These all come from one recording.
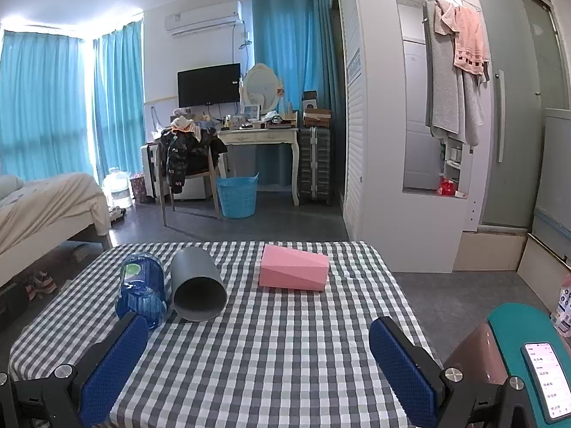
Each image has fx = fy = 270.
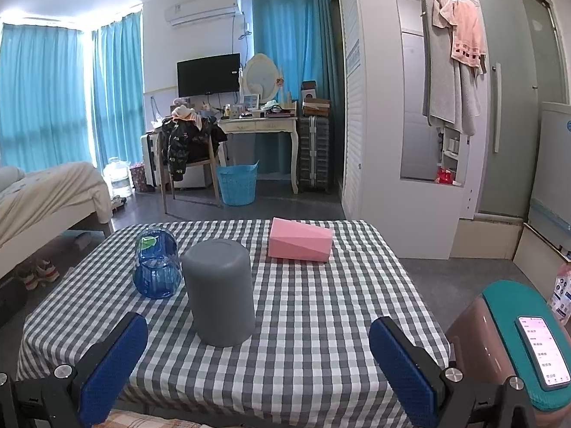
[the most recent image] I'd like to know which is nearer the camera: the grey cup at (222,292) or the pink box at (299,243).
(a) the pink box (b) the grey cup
b
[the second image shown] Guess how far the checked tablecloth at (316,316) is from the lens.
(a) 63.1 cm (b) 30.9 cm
b
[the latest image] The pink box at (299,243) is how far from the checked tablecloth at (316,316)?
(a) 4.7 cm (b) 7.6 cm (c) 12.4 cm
c
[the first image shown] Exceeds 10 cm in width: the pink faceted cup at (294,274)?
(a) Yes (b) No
b
